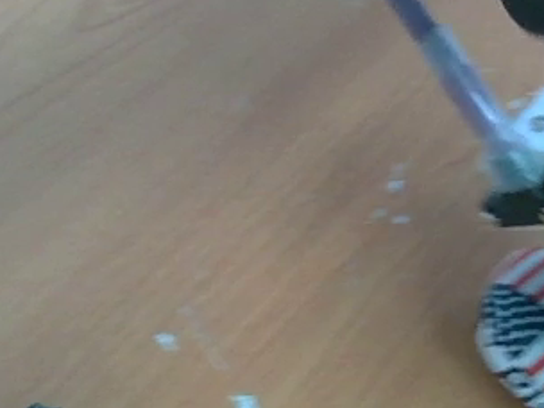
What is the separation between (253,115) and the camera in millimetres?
317

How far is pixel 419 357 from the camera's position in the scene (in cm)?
25.8

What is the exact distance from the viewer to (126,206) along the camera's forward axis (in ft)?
0.94

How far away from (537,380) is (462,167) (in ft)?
0.36

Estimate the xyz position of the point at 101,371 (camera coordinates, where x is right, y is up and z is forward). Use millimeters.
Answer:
(-60, -59, 249)

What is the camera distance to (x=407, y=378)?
25.3cm

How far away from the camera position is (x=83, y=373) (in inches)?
9.76

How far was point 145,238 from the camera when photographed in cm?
27.9

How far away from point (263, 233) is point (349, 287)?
0.134 ft

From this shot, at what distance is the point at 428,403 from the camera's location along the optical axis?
0.25m

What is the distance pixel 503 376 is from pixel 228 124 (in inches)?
6.15

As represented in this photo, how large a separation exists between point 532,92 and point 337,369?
175mm

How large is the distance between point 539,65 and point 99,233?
0.23 metres

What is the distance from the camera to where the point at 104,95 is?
1.041 feet

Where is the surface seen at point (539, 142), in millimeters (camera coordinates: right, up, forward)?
(70, 16, 181)

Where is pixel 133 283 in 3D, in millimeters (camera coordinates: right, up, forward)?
(-52, -30, 268)

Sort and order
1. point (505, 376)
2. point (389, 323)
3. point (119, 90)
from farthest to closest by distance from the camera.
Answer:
point (119, 90) → point (389, 323) → point (505, 376)

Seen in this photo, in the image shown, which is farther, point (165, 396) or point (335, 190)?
point (335, 190)

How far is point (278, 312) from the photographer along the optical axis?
265mm

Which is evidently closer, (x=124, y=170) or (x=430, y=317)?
(x=430, y=317)

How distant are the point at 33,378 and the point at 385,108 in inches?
7.41

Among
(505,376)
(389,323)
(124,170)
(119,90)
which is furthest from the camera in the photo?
(119,90)

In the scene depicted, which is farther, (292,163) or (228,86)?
(228,86)
